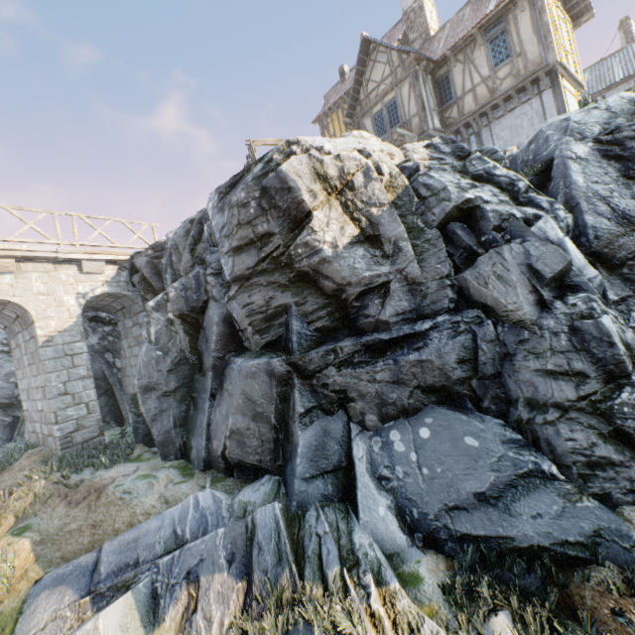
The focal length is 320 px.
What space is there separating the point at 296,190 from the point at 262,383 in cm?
404

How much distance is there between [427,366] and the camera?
575 centimetres

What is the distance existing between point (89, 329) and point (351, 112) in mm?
17080

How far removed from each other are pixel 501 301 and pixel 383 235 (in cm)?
247

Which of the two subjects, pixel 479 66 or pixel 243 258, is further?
pixel 479 66

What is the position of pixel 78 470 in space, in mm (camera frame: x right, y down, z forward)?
(-5977, 3840, 7953)

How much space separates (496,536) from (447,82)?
17.8 meters

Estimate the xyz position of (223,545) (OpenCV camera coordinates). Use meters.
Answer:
(-1.39, 3.36, 4.69)

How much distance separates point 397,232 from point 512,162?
5.16 m

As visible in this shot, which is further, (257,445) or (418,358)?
(257,445)

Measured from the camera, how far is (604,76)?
18.6m

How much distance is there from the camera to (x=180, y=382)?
8367 millimetres

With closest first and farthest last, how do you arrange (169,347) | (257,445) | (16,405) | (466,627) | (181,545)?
1. (466,627)
2. (181,545)
3. (257,445)
4. (169,347)
5. (16,405)

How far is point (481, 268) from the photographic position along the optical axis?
5.69 m

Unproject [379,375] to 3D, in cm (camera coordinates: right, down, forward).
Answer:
(118, 110, 603)

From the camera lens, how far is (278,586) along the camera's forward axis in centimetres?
396

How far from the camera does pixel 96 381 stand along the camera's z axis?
1324cm

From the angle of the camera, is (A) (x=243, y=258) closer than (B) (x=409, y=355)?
No

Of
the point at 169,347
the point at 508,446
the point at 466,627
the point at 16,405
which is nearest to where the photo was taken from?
the point at 466,627

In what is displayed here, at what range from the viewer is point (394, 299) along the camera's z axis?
6.29 m

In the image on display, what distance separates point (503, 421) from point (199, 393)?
660 centimetres

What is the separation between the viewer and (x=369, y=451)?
5.89 m

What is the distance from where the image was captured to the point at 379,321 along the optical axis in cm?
627
